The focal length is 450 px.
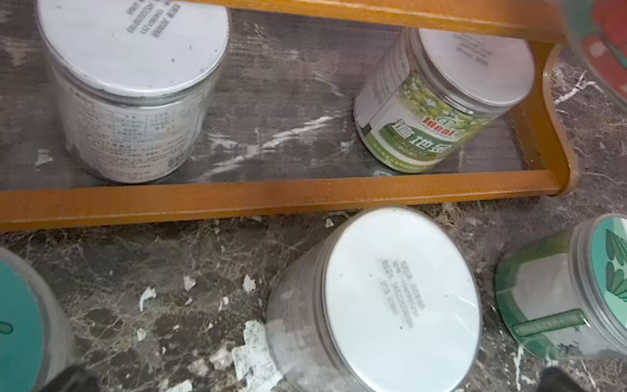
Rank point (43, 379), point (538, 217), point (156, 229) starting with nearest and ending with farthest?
point (43, 379) < point (156, 229) < point (538, 217)

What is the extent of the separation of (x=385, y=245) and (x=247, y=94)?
16.7 cm

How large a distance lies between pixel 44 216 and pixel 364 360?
0.586 feet

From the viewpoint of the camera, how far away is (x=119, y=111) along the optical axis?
19.9 centimetres

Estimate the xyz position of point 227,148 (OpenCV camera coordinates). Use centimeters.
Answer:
(-6.1, -3.3, 31.6)

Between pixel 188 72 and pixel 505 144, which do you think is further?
pixel 505 144

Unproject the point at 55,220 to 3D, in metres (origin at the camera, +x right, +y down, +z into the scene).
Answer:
(-0.139, 0.011, 0.245)

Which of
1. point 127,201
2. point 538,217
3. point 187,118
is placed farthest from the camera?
point 538,217

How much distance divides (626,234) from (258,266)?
248mm

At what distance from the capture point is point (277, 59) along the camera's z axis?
1.155 feet

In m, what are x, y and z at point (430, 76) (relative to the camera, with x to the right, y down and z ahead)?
(0.069, -0.067, 0.262)

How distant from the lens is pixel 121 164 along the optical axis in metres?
0.24

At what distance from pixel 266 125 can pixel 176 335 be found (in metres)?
0.14

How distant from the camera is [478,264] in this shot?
1.198 feet

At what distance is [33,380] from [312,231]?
187 millimetres

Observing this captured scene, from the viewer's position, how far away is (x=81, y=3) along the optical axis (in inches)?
7.37

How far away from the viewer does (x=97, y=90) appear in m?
0.18

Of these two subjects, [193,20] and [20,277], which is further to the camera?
[193,20]

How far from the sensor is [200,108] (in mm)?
230

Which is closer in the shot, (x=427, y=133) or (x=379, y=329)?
(x=379, y=329)

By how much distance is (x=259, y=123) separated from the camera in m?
0.33

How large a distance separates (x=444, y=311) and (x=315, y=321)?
6.3cm

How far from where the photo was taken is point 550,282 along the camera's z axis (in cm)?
31.5
